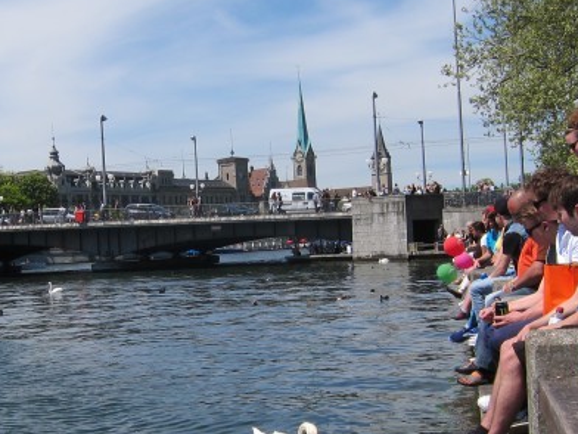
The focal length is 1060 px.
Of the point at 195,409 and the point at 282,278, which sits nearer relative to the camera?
the point at 195,409

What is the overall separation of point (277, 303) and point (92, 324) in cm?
648

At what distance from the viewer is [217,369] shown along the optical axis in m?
17.2

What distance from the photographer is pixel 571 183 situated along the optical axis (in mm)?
6777

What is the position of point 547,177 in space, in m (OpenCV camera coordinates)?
(1.87, -0.28, 7.91)

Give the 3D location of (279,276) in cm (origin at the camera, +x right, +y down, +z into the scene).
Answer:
(-49, 298, 5267)

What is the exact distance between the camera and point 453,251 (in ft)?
73.7

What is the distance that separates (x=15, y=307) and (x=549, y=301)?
3291 cm

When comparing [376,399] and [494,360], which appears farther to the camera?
[376,399]

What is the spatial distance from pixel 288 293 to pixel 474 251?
15039mm

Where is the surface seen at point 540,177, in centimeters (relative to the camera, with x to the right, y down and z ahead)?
(185, -28, 806)

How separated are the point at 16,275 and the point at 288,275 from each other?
2922cm

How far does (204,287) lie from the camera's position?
153 feet

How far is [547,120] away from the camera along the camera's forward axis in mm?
32589

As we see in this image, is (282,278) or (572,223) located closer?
(572,223)

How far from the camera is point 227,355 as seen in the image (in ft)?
63.4

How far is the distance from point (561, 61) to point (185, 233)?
40.1 m

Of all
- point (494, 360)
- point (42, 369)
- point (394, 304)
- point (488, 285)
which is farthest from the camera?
point (394, 304)

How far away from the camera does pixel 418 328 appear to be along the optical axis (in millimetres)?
21468

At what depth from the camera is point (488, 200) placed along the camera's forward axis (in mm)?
58625

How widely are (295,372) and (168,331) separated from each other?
9.64 meters

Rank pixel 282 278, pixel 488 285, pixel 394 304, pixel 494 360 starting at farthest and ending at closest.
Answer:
pixel 282 278 → pixel 394 304 → pixel 488 285 → pixel 494 360

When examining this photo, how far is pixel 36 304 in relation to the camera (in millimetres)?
39564
